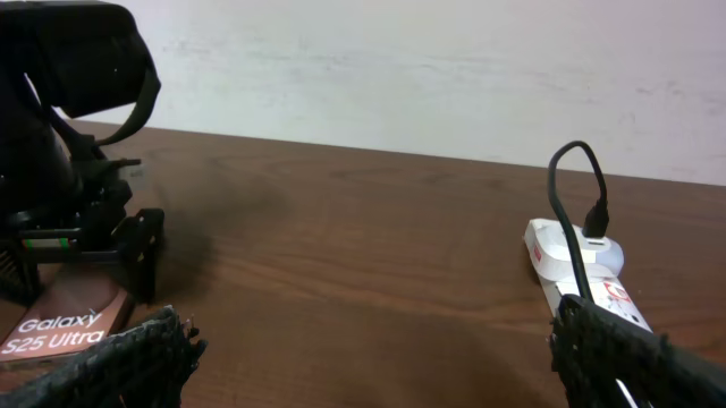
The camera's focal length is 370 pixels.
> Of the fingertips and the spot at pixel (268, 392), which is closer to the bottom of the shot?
the spot at pixel (268, 392)
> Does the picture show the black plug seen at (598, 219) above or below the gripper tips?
above
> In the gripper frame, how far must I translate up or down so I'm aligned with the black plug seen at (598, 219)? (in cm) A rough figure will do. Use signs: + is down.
8
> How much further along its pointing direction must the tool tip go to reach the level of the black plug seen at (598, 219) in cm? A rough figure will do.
22
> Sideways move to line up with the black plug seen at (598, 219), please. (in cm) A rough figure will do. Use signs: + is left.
-21
